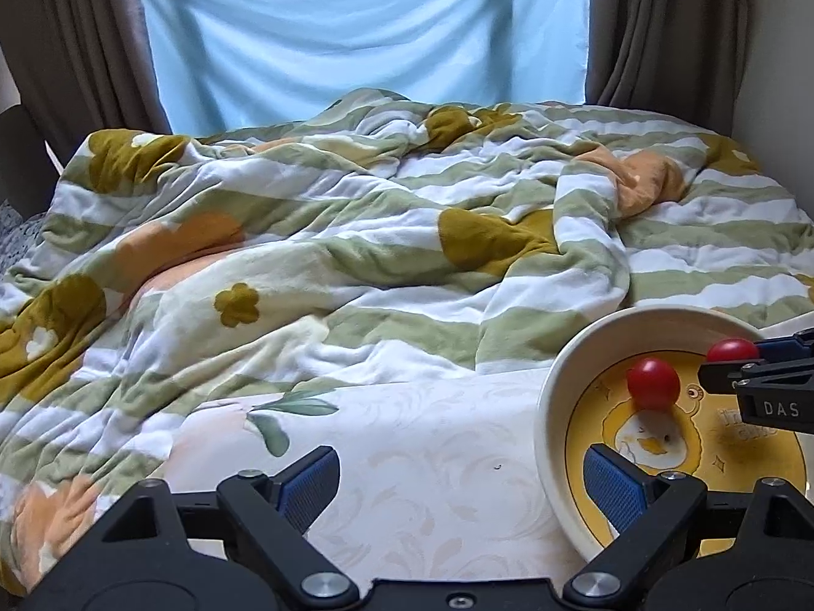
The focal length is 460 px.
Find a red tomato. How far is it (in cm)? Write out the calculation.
Pixel: (653, 381)
Edges: (653, 357), (653, 410)
Size in the image = 410 - 357 = 53 px
Actual size ≈ 3.1 cm
Distance = focal length × actual size / size in the image = 460 × 3.1 / 53 = 26.9 cm
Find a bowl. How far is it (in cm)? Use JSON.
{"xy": [674, 333], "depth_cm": 27.9}
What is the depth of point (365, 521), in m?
0.229
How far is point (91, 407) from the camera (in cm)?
50.3
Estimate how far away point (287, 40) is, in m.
1.028
